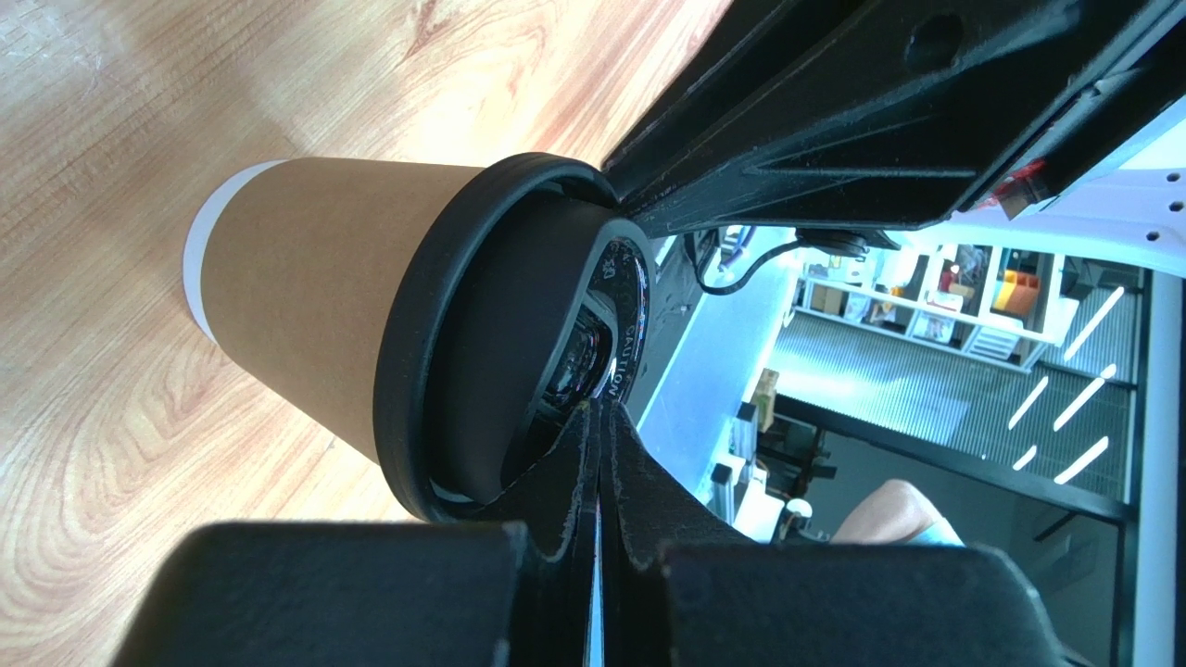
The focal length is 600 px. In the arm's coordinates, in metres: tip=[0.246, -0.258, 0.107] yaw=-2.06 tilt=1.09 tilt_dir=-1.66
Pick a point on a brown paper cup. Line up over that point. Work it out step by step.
Brown paper cup: pixel (310, 225)
Where the gripper would land: (321, 316)
Offset right in the picture ≈ -0.027 m
Offset up in the picture ≈ 0.047 m
Picture right, in the arm's axes = (cos(yaw), sin(yaw)) = (cos(-2.06), sin(-2.06)) = (-0.470, -0.883)
Picture up, in the arm's axes = (-sin(yaw), cos(yaw)) = (0.883, -0.470)
Move = offset right · picture right + offset up · picture up = -0.027 · (-0.470, -0.883) + 0.047 · (0.883, -0.470) = (0.054, 0.002) m
Goal = tip + move = (0.246, -0.258) + (0.054, 0.002) = (0.300, -0.256) m
Distance to move = √(0.054² + 0.002²) = 0.054 m
Lined up to begin with (within 0.02 m)? 0.054 ≥ 0.02, so no
